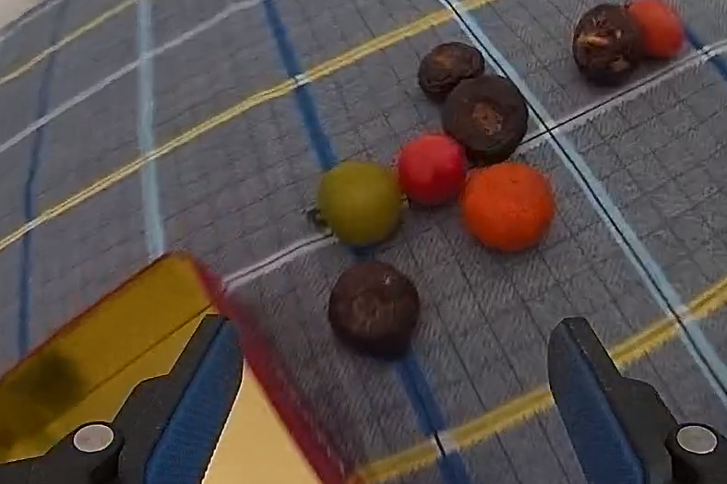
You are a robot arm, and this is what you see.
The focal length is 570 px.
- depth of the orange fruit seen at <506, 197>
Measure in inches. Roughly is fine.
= 9
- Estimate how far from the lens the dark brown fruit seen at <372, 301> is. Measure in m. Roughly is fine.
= 0.21
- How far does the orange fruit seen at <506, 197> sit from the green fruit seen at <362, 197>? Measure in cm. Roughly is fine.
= 6
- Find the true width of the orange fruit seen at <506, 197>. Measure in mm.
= 37
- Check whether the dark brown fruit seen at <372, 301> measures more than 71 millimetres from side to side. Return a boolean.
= False
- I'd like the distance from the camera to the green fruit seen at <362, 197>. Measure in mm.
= 234
